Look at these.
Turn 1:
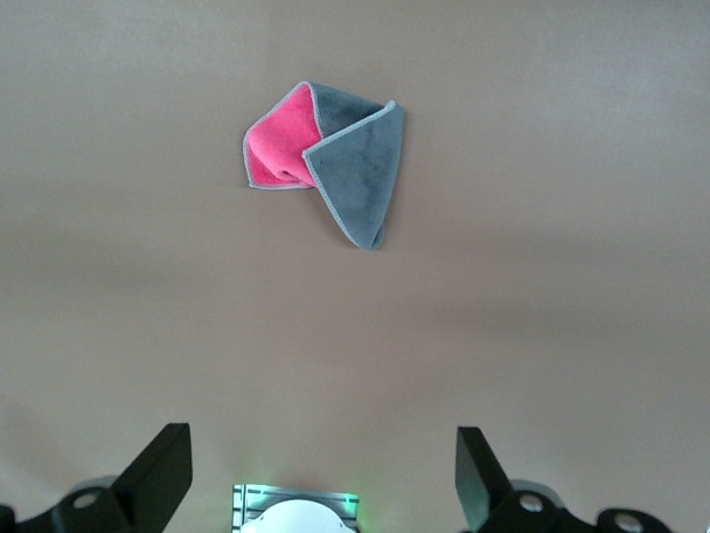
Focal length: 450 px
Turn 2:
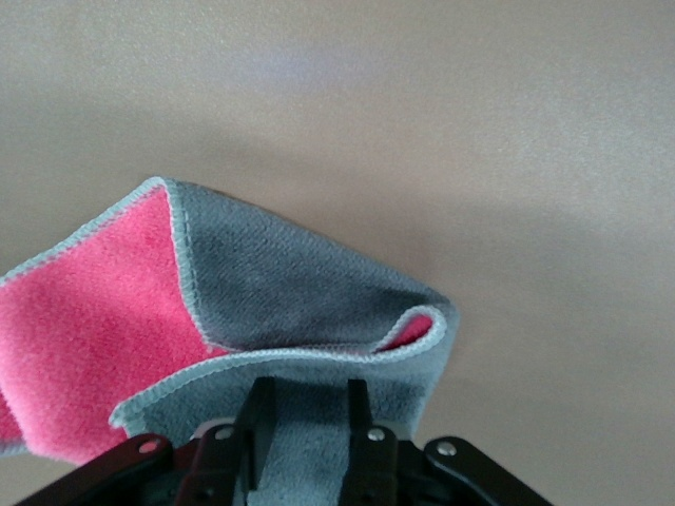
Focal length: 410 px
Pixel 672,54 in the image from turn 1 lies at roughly 19.5 inches from the camera.
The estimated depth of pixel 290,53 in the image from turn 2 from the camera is 5.6 inches.
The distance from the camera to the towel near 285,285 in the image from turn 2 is 5.9 inches.
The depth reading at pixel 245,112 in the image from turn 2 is 5.8 inches.
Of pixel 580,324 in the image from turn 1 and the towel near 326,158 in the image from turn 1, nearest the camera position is the towel near 326,158 in the image from turn 1.
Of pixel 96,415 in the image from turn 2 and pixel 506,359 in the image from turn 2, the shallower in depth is pixel 96,415 in the image from turn 2.
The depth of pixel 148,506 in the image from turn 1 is 4.7 inches.
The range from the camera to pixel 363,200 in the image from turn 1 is 20.8 inches.
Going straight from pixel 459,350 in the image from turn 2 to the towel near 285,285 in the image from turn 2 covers 3.1 inches.
